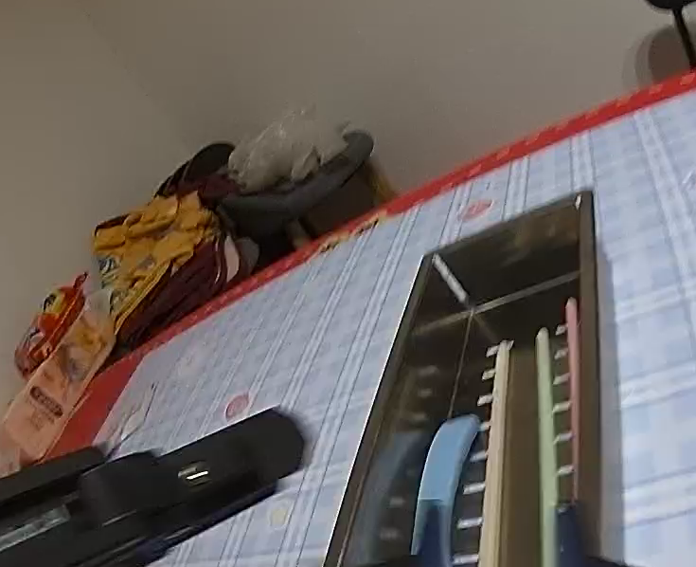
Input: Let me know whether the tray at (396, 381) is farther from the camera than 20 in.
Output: no
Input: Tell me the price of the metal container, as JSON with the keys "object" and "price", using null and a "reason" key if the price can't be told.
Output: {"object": "metal container", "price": null, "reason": "The price can't be told from the photo."}
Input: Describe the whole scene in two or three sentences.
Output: A tilted view shows a surface with a pale blue checked covering and a red border, holding an open metal container with thin pastel-coloured items in it. Black gripper parts show at the lower left. Behind the surface are a yellow and maroon pile of fabric, a grey rounded object with a whitish plastic bag on it, and a plain wall.
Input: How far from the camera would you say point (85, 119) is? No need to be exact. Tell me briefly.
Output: Point (85, 119) appears at a camera distance of 48 in.
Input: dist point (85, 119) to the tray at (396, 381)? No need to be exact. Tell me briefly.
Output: Between point (85, 119) and the tray at (396, 381), the distance is 49 in.
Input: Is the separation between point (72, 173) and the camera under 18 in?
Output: no
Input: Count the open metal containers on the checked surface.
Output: There is one open metal container on the checked surface.
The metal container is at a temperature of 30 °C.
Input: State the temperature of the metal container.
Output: The metal container is at 30 °C.
